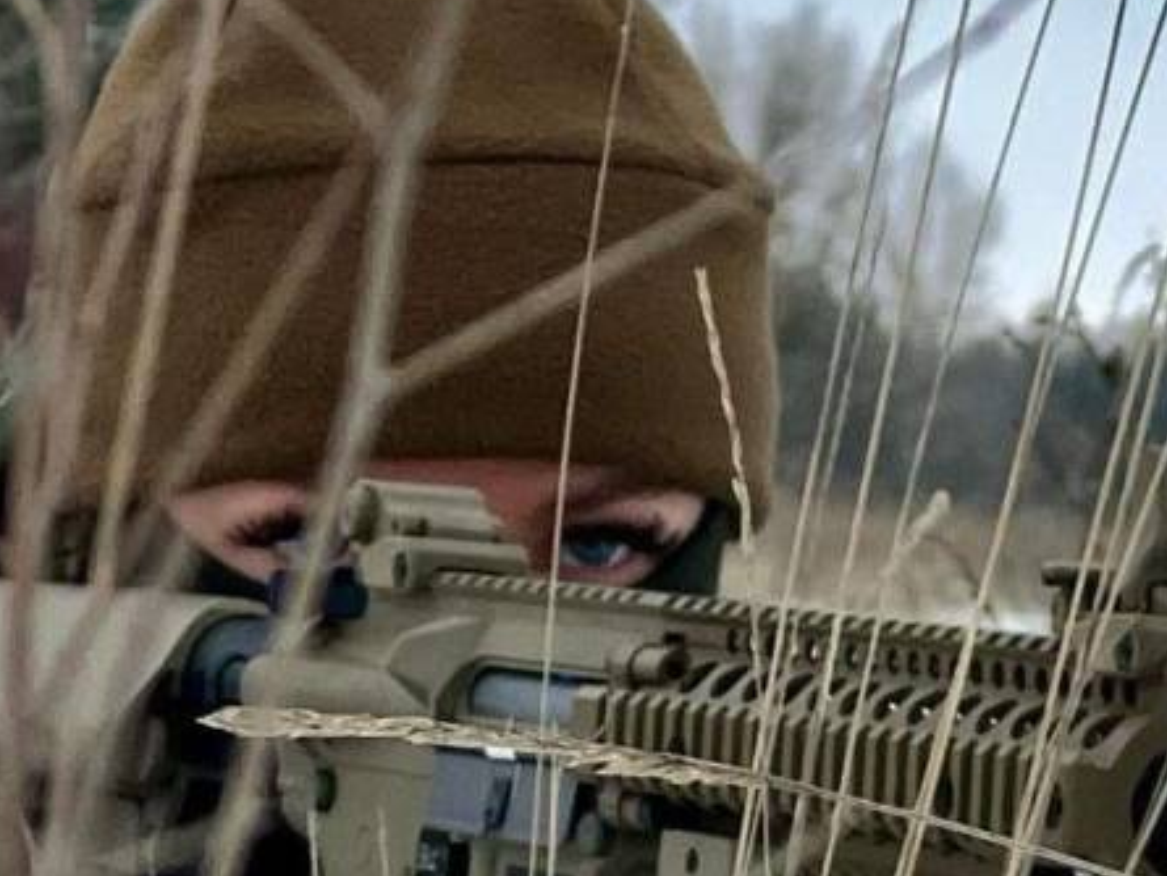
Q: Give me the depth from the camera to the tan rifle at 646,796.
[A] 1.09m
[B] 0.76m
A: A
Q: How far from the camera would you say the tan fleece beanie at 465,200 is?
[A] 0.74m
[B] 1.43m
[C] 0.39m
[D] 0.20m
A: B
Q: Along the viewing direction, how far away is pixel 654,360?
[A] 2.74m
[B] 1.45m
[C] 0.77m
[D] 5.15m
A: B
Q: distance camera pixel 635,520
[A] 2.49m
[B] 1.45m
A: B
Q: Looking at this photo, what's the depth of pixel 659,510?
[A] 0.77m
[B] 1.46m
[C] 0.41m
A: B
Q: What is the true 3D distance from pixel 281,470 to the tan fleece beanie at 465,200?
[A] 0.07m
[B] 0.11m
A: B
